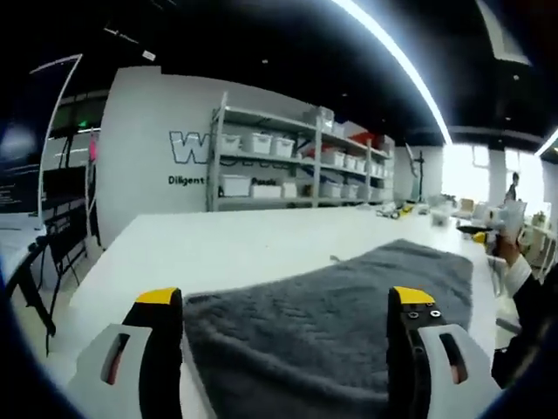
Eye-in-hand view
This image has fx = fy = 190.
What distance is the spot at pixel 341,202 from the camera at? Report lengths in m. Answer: About 3.49 metres
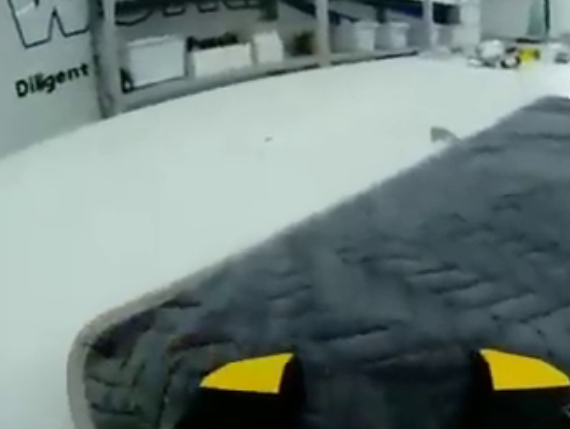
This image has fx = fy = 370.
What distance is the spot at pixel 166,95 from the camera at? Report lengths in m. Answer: About 2.22 metres
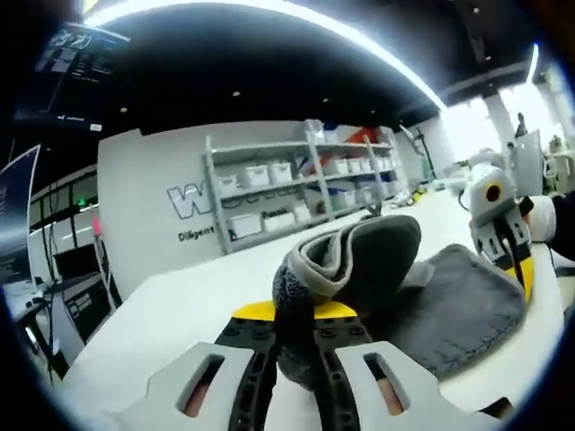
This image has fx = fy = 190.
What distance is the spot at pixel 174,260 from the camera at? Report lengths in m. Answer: About 2.16 metres
